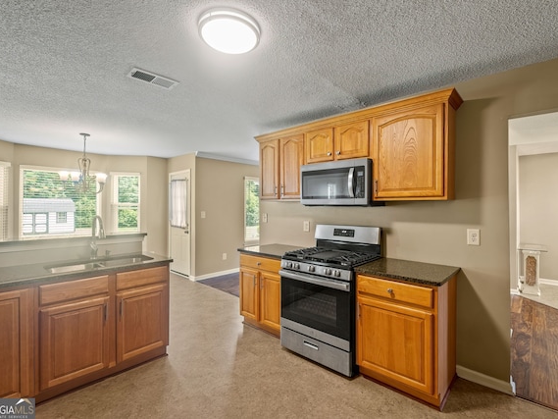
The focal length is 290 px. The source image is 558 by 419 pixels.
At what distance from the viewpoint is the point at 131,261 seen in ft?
8.92

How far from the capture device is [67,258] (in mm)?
2593

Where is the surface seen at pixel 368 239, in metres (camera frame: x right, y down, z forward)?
(0.88, 0.30, 2.83)

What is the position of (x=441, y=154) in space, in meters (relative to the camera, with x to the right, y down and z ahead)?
(1.25, -0.42, 2.21)

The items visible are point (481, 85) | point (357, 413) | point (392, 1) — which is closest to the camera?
point (392, 1)

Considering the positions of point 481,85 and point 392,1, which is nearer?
point 392,1

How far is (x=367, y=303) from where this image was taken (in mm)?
2244

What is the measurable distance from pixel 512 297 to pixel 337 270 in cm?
361

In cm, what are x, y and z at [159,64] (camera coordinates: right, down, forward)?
(-87, -106, 215)

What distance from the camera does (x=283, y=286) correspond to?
9.22 ft

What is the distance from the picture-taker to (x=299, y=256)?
2.70 meters

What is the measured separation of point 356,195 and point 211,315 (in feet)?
7.89

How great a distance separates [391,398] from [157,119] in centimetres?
360

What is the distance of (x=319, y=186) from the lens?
295 centimetres

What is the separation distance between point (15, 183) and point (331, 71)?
537 cm

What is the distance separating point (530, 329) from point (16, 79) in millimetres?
5495

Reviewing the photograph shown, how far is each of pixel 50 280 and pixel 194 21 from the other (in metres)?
1.93

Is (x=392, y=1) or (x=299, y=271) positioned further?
(x=299, y=271)

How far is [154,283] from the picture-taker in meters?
2.59

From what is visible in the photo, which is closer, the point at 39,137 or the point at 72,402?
the point at 72,402

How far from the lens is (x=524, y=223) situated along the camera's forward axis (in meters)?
5.00

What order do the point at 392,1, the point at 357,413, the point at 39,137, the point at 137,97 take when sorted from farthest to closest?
the point at 39,137, the point at 137,97, the point at 357,413, the point at 392,1

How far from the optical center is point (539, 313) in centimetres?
359
